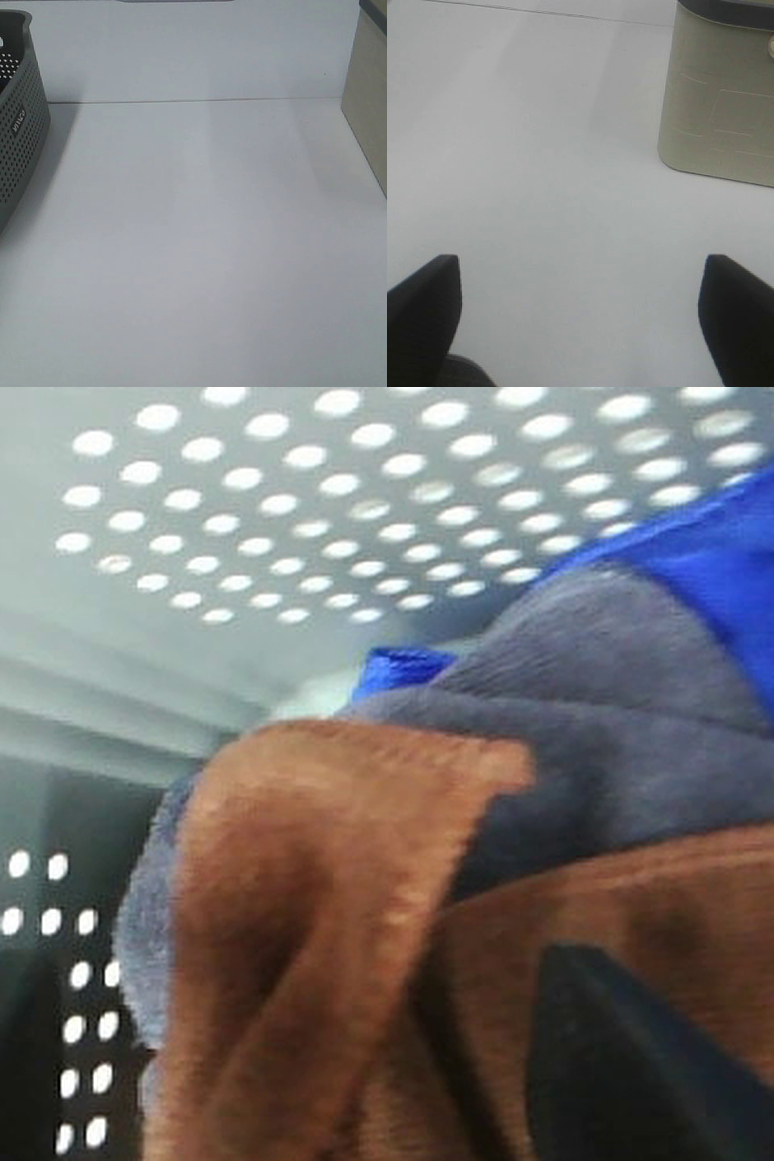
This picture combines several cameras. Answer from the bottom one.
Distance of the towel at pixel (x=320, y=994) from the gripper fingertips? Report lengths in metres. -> 0.009 m
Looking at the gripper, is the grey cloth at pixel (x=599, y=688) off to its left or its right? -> Right
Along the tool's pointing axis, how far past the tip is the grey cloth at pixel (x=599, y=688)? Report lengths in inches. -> 2.6 in
